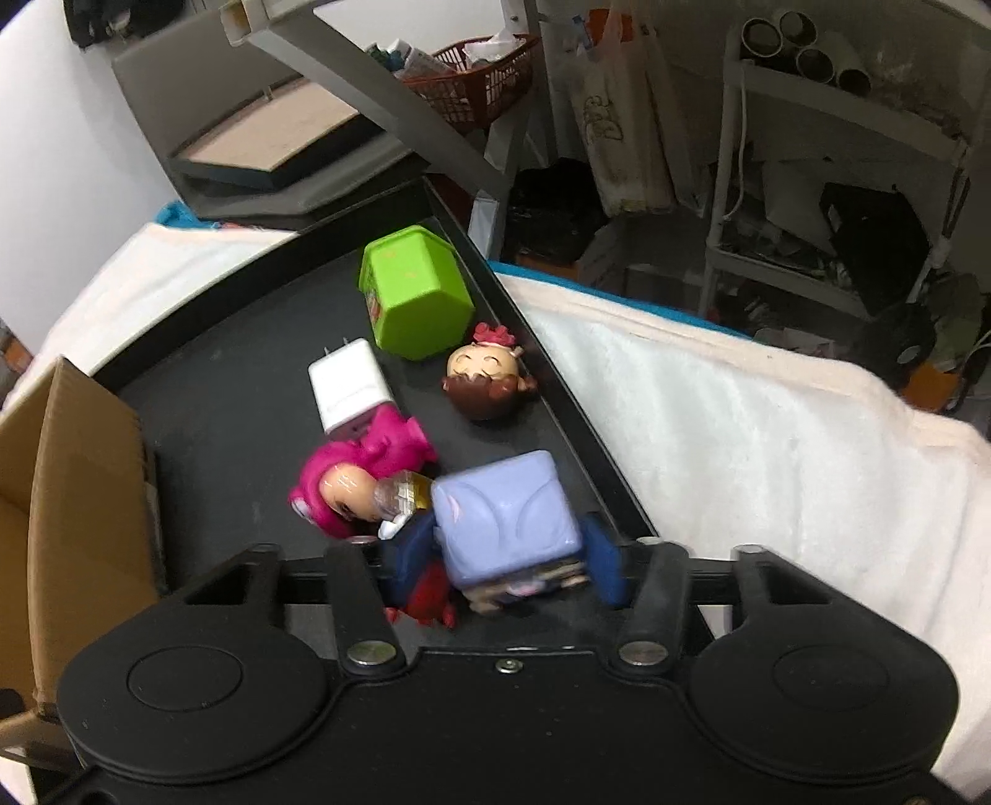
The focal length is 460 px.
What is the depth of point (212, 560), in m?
0.190
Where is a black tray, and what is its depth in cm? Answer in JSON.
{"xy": [215, 381], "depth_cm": 25.9}
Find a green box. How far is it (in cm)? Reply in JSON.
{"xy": [418, 300], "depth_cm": 20.0}
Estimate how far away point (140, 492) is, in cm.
19.1
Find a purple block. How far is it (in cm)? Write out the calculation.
Position in the image: (503, 515)
Opposite edges: (486, 466), (518, 570)
Apparent span = √((518 − 486)² + (570 − 466)²) = 109 px
Physical span ≈ 3.2 cm
Depth = focal length × physical span ÷ apparent span = 460 × 3.2 ÷ 109 = 13.5 cm
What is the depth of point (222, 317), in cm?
28.5
